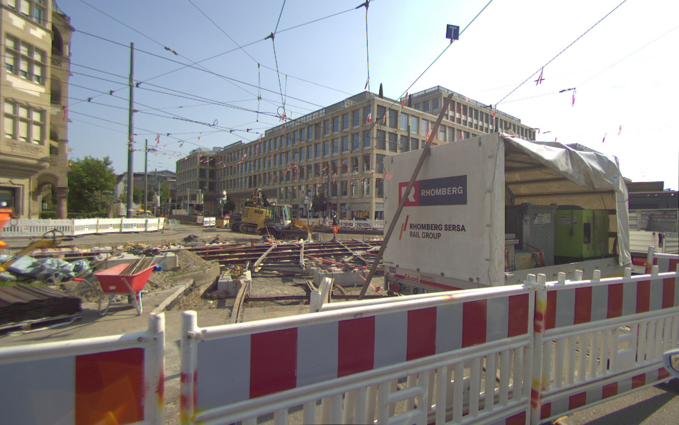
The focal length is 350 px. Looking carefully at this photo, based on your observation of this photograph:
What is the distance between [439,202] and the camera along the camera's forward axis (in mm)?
4654

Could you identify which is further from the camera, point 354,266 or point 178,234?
point 178,234

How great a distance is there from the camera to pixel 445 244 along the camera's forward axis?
4.50 metres

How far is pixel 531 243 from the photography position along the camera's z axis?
16.9 feet

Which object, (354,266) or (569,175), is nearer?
(569,175)

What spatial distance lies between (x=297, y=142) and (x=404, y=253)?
2706 inches

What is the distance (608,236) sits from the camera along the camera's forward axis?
19.8 feet

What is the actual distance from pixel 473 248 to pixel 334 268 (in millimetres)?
6507

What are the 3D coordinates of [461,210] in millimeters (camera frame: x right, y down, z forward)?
(1478, -50, 4302)

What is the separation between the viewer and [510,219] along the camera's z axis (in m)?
5.26

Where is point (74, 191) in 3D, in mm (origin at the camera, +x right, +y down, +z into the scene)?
(-37892, -3255, 49337)

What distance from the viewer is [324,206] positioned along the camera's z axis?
5610cm

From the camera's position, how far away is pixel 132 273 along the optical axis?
4.99 meters

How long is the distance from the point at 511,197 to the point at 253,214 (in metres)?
26.5

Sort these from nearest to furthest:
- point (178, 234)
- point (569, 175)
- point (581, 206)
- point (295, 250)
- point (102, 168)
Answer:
point (569, 175) < point (581, 206) < point (295, 250) < point (178, 234) < point (102, 168)

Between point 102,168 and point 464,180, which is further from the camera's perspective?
point 102,168

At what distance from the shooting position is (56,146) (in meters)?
26.4

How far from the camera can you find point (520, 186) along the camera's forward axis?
7227 millimetres

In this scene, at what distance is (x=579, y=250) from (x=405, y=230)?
287cm

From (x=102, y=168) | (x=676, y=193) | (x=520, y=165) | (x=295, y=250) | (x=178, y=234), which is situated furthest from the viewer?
(x=102, y=168)

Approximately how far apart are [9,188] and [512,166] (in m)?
28.3

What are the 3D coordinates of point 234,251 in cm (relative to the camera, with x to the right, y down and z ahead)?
(-472, 155, 1523)

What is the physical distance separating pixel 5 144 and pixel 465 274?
87.6ft
